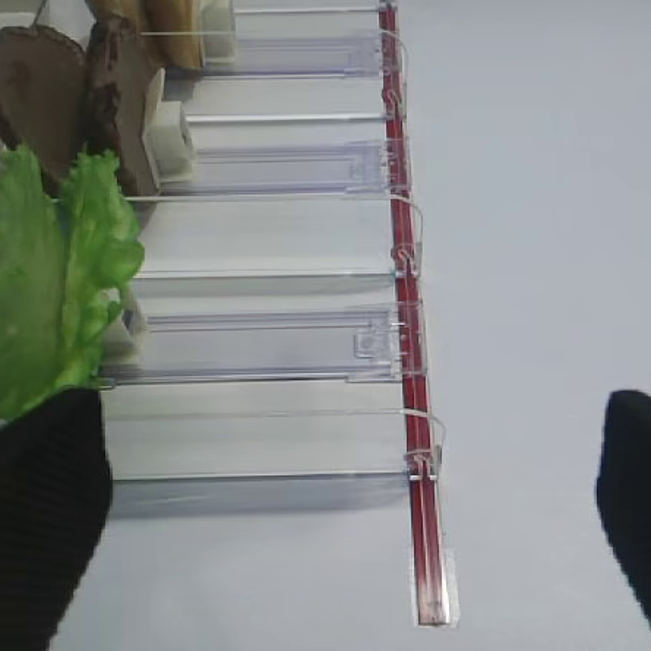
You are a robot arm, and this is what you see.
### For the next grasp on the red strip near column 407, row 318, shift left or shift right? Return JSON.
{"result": "right"}

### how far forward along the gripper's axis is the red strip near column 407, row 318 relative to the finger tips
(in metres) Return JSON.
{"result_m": 0.20}

